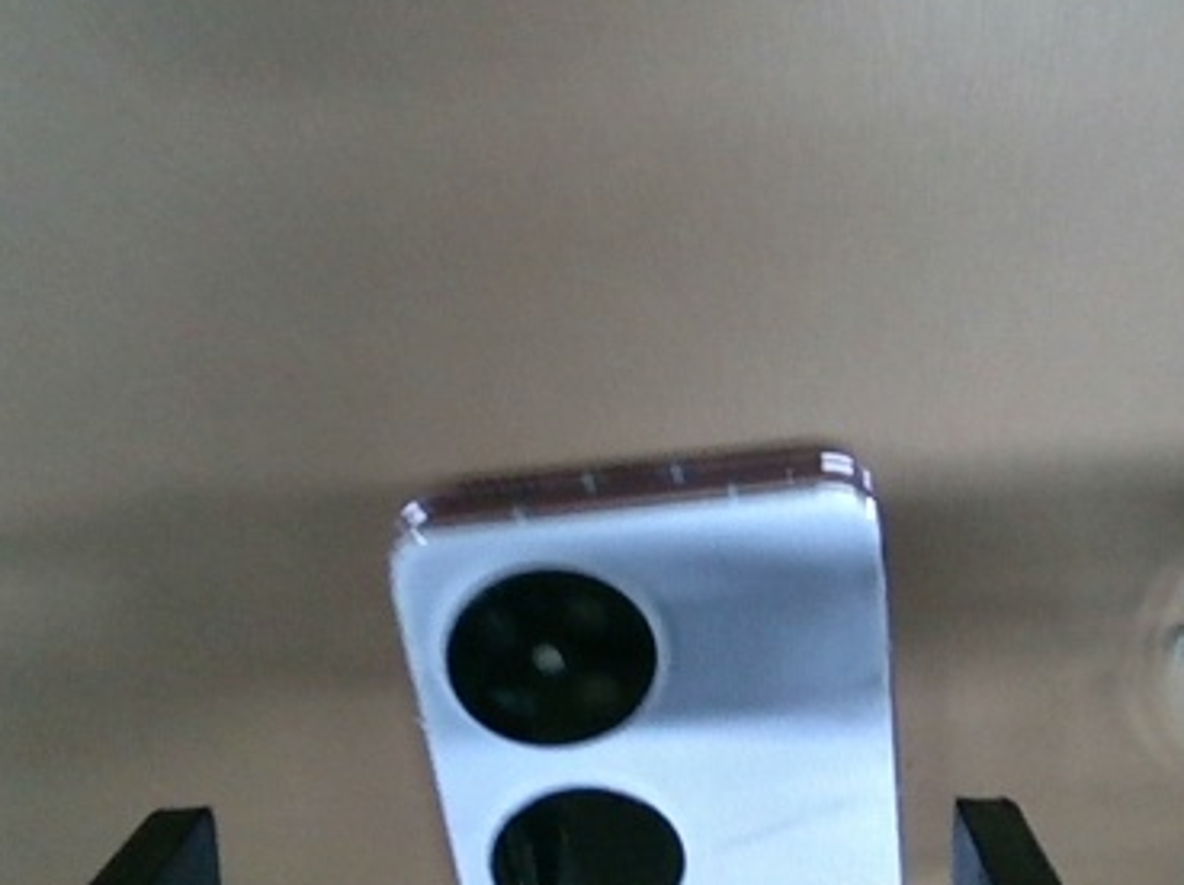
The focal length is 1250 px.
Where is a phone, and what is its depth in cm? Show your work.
Position in the image: (643, 639)
Edges: (423, 729), (889, 680)
Size in pixels = √((889 − 423)² + (729 − 680)²) = 469 px
Physical size ≈ 7.4 cm
Distance = focal length × physical size ÷ size in pixels = 1250 × 7.4 ÷ 469 = 19.7 cm
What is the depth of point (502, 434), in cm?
19.0
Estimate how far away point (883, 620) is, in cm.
18.9
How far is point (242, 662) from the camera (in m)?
0.20
